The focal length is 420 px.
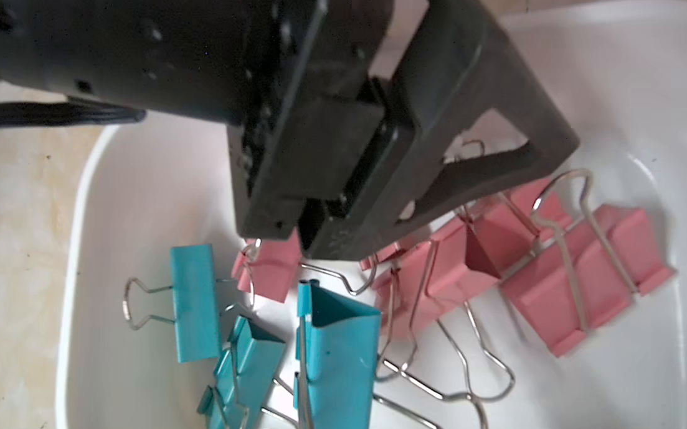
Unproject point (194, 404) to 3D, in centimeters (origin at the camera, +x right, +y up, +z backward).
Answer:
(-7.5, -8.8, -19.8)

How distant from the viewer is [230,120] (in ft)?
0.348

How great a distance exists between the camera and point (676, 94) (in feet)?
0.483

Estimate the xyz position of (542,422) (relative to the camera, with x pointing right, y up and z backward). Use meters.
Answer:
(0.078, -0.077, -0.168)

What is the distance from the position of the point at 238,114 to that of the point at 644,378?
17.1cm

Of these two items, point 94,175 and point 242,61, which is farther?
point 94,175

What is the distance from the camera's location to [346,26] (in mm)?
74

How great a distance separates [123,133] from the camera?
17.1 cm

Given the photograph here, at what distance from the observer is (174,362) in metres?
0.191

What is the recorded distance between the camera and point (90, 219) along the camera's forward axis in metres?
0.166

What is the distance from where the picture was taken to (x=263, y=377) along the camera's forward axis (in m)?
0.187

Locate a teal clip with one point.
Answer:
(337, 367)

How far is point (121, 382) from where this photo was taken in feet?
0.554

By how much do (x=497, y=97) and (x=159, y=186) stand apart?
0.152 meters

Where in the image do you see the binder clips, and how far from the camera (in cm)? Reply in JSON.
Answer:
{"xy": [582, 277], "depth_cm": 15.6}

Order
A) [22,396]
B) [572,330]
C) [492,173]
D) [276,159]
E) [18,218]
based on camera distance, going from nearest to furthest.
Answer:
[276,159] → [492,173] → [572,330] → [22,396] → [18,218]

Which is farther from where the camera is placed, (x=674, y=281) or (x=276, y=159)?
(x=674, y=281)

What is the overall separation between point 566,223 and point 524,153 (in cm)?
4.9

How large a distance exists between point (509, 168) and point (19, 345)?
0.959ft
